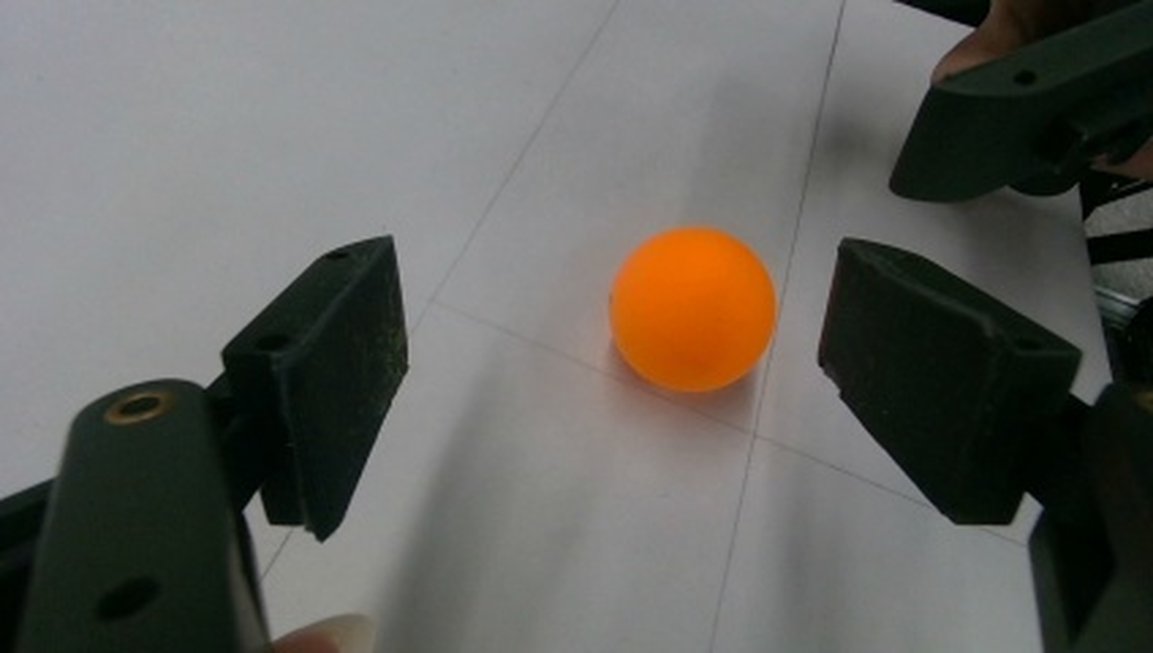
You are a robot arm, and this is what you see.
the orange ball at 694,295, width approx. 0.037 m
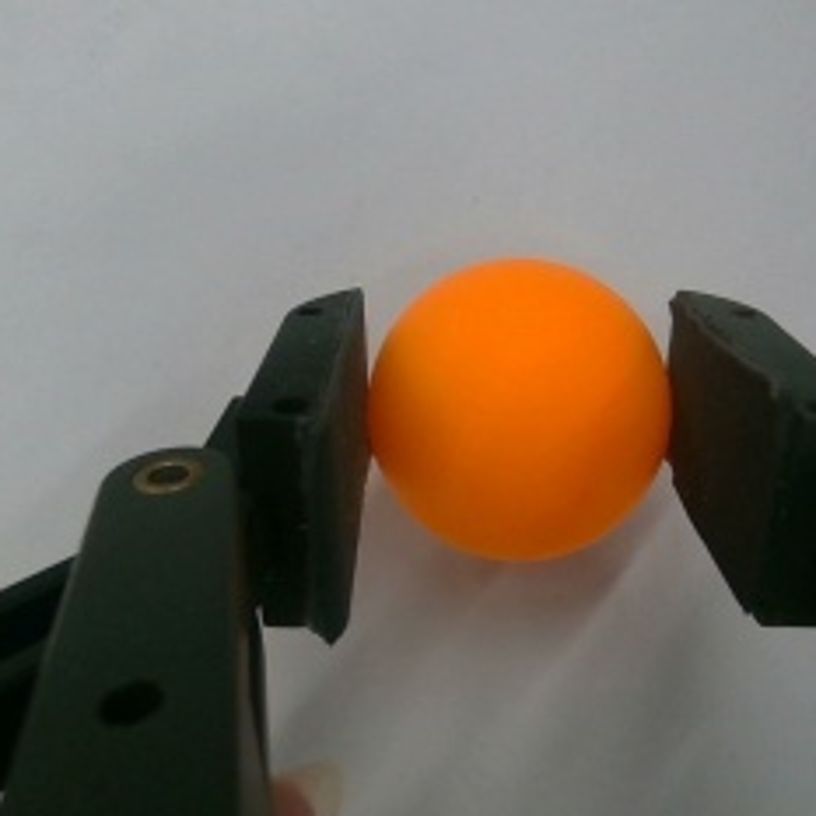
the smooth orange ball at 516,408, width approx. 0.037 m
